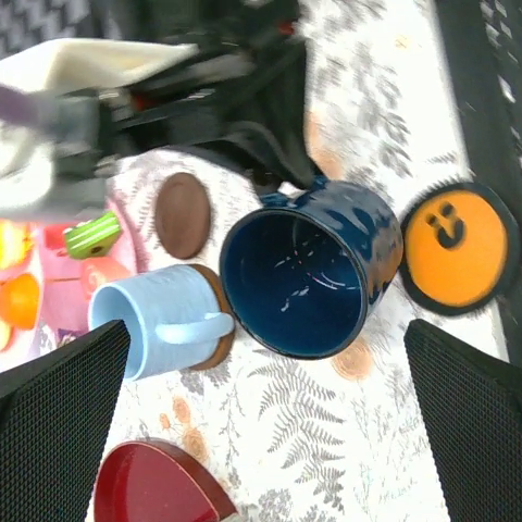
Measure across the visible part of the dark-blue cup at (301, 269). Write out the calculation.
Real span ≈ 11.2 cm
Opposite edges: (258, 340), (355, 184)
Span in the image = √((355 − 258)² + (340 − 184)²) = 184 px
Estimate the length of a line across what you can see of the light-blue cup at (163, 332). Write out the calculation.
Real span ≈ 9.2 cm
Opposite edges: (148, 272), (173, 370)
Span in the image = √((173 − 148)² + (370 − 272)²) = 101 px
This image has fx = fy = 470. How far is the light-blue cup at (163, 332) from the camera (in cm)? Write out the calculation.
Depth = focal length × real span / span in the image = 470 × 9.2 / 101 = 42.8 cm
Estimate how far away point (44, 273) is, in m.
0.496
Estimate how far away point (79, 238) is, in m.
0.556
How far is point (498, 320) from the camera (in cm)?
29.9
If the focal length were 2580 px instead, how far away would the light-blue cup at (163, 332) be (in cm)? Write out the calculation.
Depth = focal length × real span / span in the image = 2580 × 9.2 / 101 = 235.0 cm
